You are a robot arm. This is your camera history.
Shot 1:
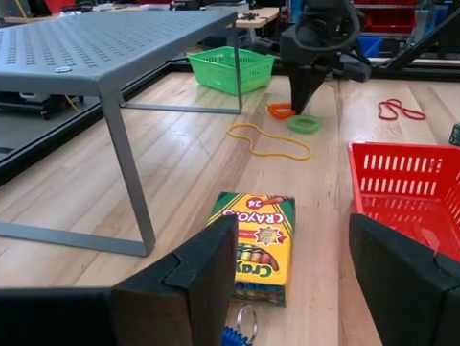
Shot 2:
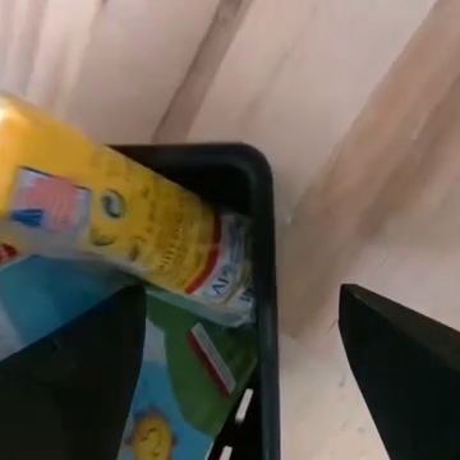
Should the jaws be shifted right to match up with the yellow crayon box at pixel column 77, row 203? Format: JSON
{"estimate": false}
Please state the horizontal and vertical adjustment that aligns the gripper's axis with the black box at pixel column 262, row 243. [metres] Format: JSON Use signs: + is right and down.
{"right_m": 0.00, "down_m": -0.02}
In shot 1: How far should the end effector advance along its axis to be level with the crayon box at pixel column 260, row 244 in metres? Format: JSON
{"estimate_m": 0.11}
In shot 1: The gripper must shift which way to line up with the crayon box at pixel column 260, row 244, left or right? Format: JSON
{"estimate": "left"}
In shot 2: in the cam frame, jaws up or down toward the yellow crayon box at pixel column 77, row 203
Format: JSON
{"estimate": "up"}
